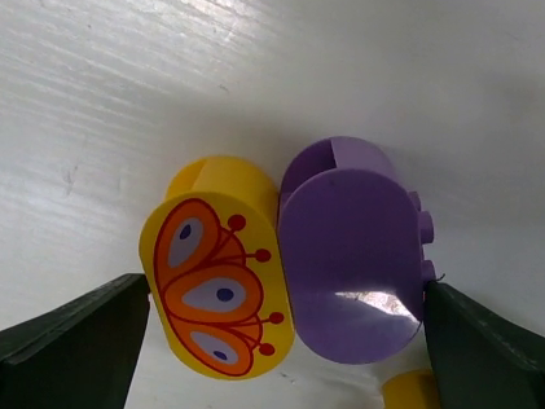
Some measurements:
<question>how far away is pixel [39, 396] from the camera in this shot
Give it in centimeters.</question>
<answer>It's roughly 9.2 cm from the lens.</answer>
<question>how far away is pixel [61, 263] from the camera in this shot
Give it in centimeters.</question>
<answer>It's roughly 17.9 cm from the lens.</answer>
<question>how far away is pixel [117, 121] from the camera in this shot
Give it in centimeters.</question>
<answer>It's roughly 15.9 cm from the lens.</answer>
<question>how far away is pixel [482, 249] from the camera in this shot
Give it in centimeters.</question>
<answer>It's roughly 17.0 cm from the lens.</answer>
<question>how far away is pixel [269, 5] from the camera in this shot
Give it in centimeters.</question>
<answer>It's roughly 14.5 cm from the lens.</answer>
